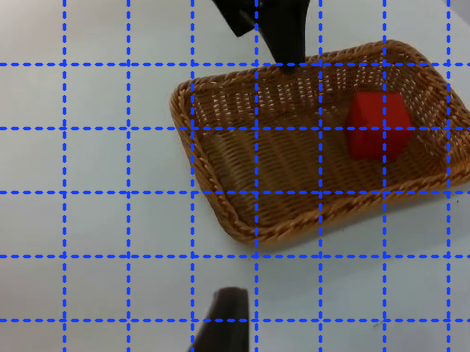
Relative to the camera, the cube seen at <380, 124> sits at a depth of 552mm.
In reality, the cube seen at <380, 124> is 67mm wide.
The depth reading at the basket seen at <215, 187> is 496mm.
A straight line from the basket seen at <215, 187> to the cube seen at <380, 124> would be 180mm long.
